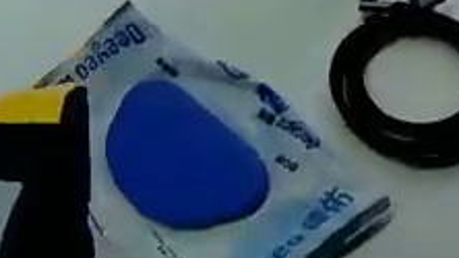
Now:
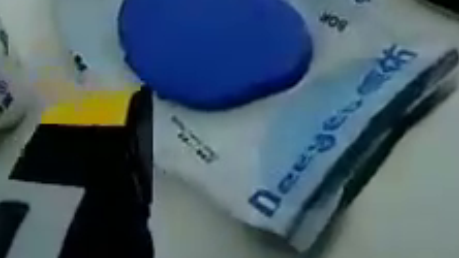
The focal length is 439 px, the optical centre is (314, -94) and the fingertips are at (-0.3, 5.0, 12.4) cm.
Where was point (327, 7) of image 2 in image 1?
[282, 150]
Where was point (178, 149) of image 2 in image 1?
out of view
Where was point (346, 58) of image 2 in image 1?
[294, 197]
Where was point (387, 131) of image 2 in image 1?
out of view
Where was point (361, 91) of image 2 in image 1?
[305, 226]
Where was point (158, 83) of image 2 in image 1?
[141, 204]
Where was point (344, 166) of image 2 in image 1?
out of view
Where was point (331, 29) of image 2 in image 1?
[284, 170]
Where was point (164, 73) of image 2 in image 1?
[145, 194]
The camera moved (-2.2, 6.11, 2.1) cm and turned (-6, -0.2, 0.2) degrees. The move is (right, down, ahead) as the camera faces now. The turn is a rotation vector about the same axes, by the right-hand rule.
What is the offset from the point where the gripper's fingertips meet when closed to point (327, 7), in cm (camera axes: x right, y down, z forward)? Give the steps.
Match in image 1: (282, 150)
Lens distortion: too large to triangulate
Depth by eye ≈ 19.9 cm
Right of the camera = (x - centre x) * depth / focal length = (327 - 314) * 19.9 / 439 = 0.6 cm
Down from the camera = (y - centre y) * depth / focal length = (7 - (-94)) * 19.9 / 439 = 4.6 cm
Offset = (right, down, depth) - fingertips = (0.6, 4.6, 19.9) - (-0.3, 5.0, 12.4) = (0.9, -0.4, 7.5) cm
Between the fingers? no
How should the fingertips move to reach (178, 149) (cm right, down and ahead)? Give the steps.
Match in image 1: out of view, so can't triangulate
Depth by eye ≈ 15.5 cm
Right of the camera ≈ -5.6 cm
Down from the camera ≈ 10.1 cm
Offset = (right, down, depth) - fingertips = (-5.6, 10.1, 15.5) - (-0.3, 5.0, 12.4) = (-5.3, 5.1, 3.1) cm
Between the fingers? no
